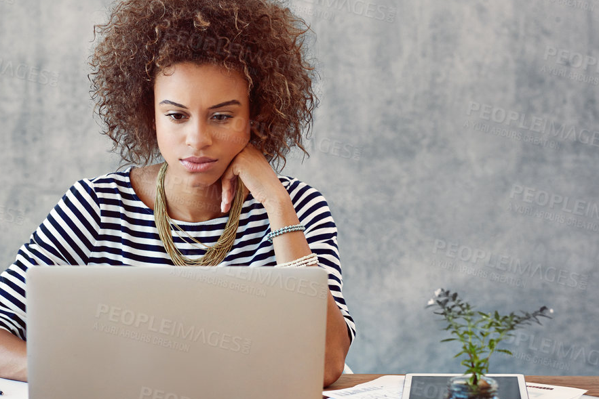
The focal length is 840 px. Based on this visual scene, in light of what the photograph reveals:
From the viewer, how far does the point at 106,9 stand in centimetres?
315

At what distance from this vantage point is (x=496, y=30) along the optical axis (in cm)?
328

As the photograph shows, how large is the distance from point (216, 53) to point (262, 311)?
2.71 ft

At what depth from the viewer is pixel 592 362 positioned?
3359 millimetres

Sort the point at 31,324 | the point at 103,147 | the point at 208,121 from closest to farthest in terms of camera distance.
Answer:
the point at 31,324 → the point at 208,121 → the point at 103,147

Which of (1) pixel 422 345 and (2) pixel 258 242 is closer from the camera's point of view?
(2) pixel 258 242

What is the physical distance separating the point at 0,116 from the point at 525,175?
6.59 ft

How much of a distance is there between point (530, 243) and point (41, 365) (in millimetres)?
2617

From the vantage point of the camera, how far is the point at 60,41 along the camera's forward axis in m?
3.13

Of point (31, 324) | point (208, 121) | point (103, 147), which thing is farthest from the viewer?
point (103, 147)

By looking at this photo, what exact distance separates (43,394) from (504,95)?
103 inches

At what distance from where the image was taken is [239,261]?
1.81 m

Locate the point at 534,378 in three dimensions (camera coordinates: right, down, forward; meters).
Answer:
(0.42, 0.32, 1.57)

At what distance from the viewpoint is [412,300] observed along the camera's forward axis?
328 centimetres

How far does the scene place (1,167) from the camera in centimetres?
311

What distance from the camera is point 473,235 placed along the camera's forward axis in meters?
3.30

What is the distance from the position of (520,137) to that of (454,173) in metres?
0.28

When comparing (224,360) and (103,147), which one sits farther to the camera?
(103,147)

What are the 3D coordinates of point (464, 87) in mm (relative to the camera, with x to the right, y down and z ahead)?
(616, -425, 3271)

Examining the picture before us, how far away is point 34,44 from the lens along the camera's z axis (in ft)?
10.2

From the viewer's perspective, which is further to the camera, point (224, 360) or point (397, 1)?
point (397, 1)

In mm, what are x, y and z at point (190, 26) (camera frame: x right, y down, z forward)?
(-228, -363, 1752)

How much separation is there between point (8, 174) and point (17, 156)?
0.08 metres
